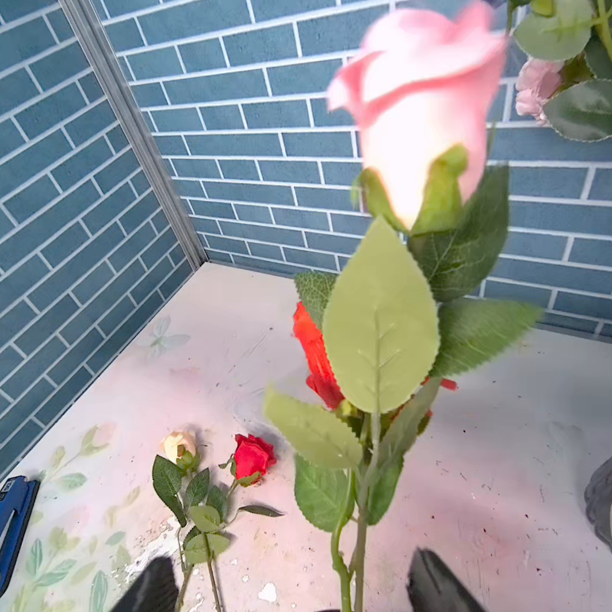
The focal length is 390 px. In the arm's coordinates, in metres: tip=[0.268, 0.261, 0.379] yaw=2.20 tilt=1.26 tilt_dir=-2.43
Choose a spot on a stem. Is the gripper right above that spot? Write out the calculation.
Stem: pixel (605, 26)
Going straight down, the gripper lands: below the image
Error right in the image ≈ 0.178 m
Error up in the image ≈ 0.219 m
Image right, in the arm's axes = (cos(yaw), sin(yaw)) = (cos(2.20), sin(2.20)) = (-0.589, 0.808)
Image up, in the arm's axes = (-sin(yaw), cos(yaw)) = (-0.808, -0.589)
Move = error right × image right + error up × image up = 0.178 × (-0.589, 0.808) + 0.219 × (-0.808, -0.589) = (-0.282, 0.015) m
Target = tip + move = (0.268, 0.261) + (-0.282, 0.015) = (-0.014, 0.276) m
Length of the move = √((-0.282)² + 0.015²) = 0.282 m
Lined up (within 0.02 m)? 0.282 ≥ 0.02, so no
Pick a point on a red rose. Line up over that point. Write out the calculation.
Red rose: pixel (252, 448)
Going straight down, the gripper lands: below the image
Error right in the image ≈ -0.123 m
Error up in the image ≈ 0.239 m
Image right, in the arm's axes = (cos(yaw), sin(yaw)) = (cos(2.20), sin(2.20)) = (-0.589, 0.808)
Image up, in the arm's axes = (-sin(yaw), cos(yaw)) = (-0.808, -0.589)
Move = error right × image right + error up × image up = -0.123 × (-0.589, 0.808) + 0.239 × (-0.808, -0.589) = (-0.121, -0.240) m
Target = tip + move = (0.268, 0.261) + (-0.121, -0.240) = (0.147, 0.021) m
Length of the move = √((-0.121)² + (-0.240)²) = 0.269 m
Already lined up (within 0.02 m)? 0.269 ≥ 0.02, so no
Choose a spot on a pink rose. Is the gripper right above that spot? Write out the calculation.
Pink rose: pixel (540, 74)
Going straight down, the gripper lands: below the image
Error right in the image ≈ 0.196 m
Error up in the image ≈ 0.310 m
Image right, in the arm's axes = (cos(yaw), sin(yaw)) = (cos(2.20), sin(2.20)) = (-0.589, 0.808)
Image up, in the arm's axes = (-sin(yaw), cos(yaw)) = (-0.808, -0.589)
Move = error right × image right + error up × image up = 0.196 × (-0.589, 0.808) + 0.310 × (-0.808, -0.589) = (-0.366, -0.024) m
Target = tip + move = (0.268, 0.261) + (-0.366, -0.024) = (-0.098, 0.237) m
Length of the move = √((-0.366)² + (-0.024)²) = 0.367 m
Lined up (within 0.02 m)? 0.367 ≥ 0.02, so no
